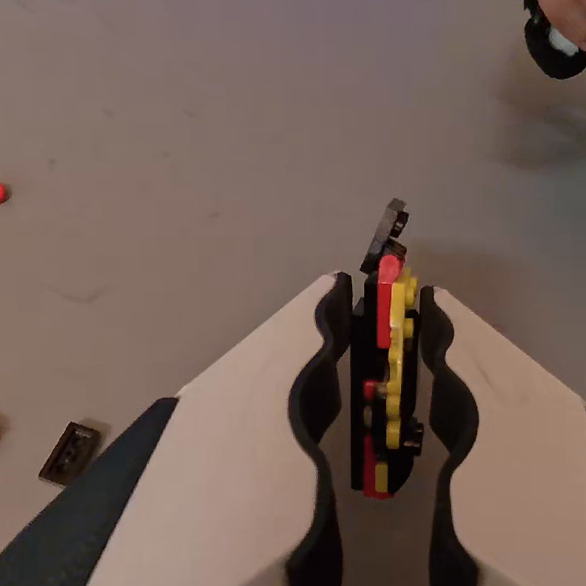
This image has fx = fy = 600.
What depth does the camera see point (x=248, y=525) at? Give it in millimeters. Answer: 74 mm or so.
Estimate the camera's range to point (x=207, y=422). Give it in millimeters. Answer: Point (x=207, y=422) sits about 93 mm away.
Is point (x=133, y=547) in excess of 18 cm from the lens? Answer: No.
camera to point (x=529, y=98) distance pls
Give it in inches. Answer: That's 12.4 in.
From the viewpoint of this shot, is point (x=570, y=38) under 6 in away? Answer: No.
